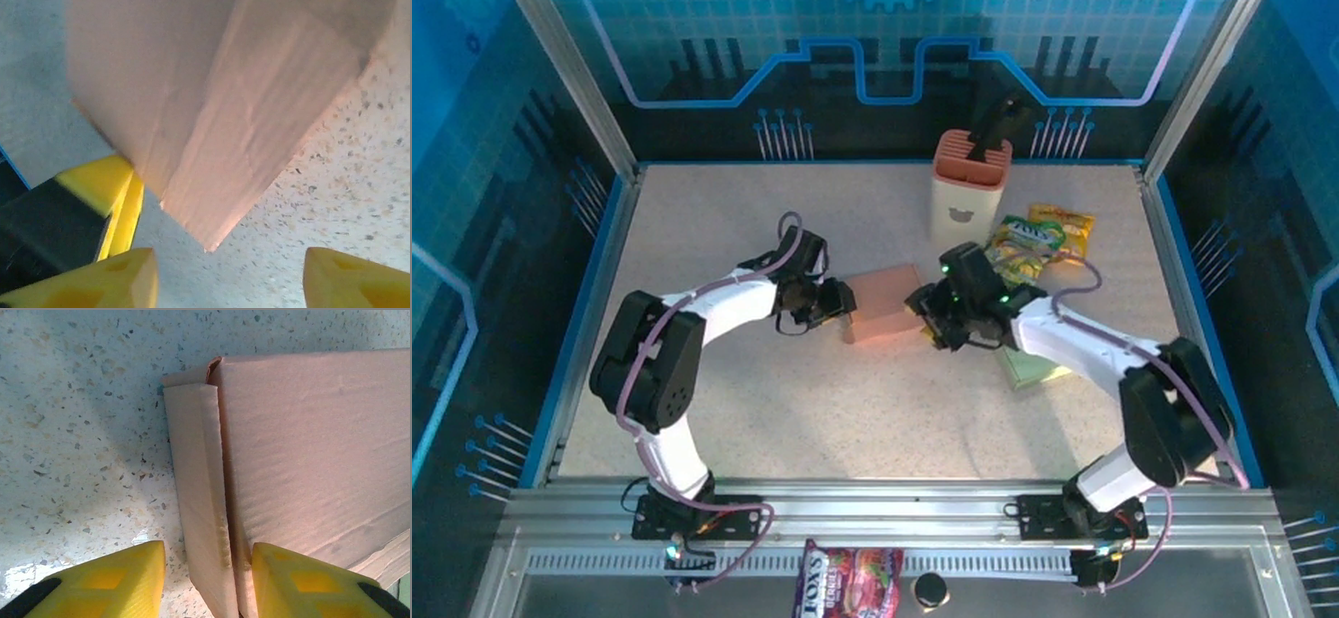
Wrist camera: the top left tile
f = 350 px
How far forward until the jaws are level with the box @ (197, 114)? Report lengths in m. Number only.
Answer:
0.069
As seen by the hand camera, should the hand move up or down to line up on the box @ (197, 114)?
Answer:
up
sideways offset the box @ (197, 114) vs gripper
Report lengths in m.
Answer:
left by 0.013
